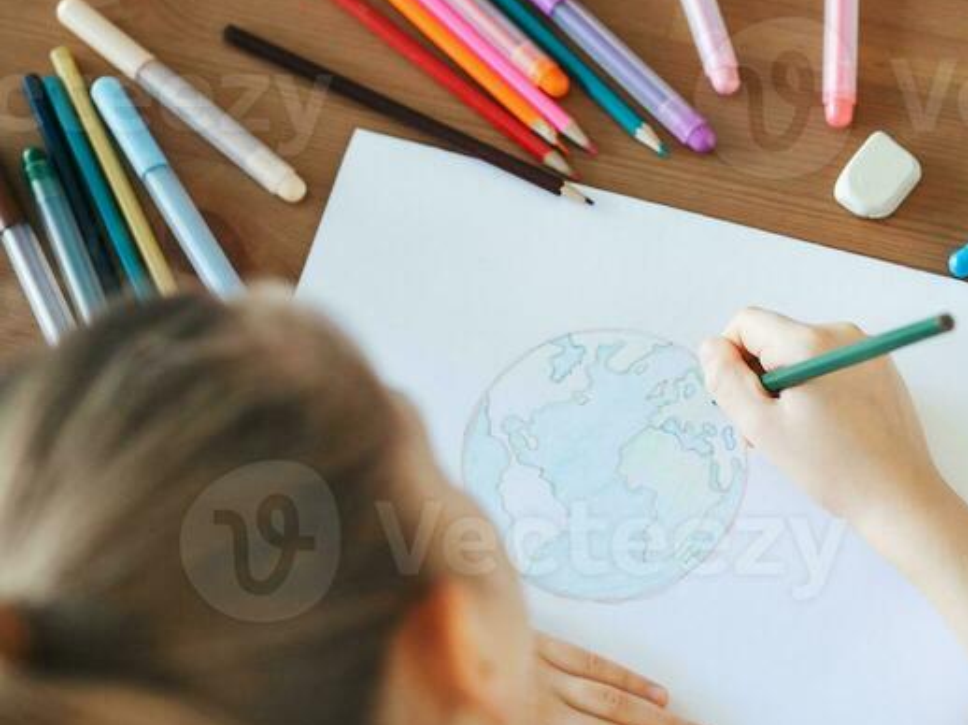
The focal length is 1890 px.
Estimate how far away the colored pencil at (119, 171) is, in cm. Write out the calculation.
Opposite edges: (57, 48), (167, 290)
True size across the line of sight: about 12.1 cm
Apparent size = sqrt((167 - 57)^2 + (290 - 48)^2) = 266 px
Distance = focal length * true size / apparent size = 1890 * 12.1 / 266 = 86.0 cm
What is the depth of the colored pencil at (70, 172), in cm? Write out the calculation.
Opposite edges: (27, 74), (111, 291)
True size across the line of sight: about 10.6 cm
Apparent size = sqrt((111 - 27)^2 + (291 - 74)^2) = 233 px
Distance = focal length * true size / apparent size = 1890 * 10.6 / 233 = 86.0 cm
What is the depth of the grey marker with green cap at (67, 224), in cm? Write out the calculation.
Opposite edges: (30, 147), (95, 314)
True size across the line of sight: about 8.0 cm
Apparent size = sqrt((95 - 30)^2 + (314 - 147)^2) = 179 px
Distance = focal length * true size / apparent size = 1890 * 8.0 / 179 = 84.5 cm
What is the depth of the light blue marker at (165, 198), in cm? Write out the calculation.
Opposite edges: (98, 78), (229, 295)
True size across the line of sight: about 11.4 cm
Apparent size = sqrt((229 - 98)^2 + (295 - 78)^2) = 253 px
Distance = focal length * true size / apparent size = 1890 * 11.4 / 253 = 85.2 cm
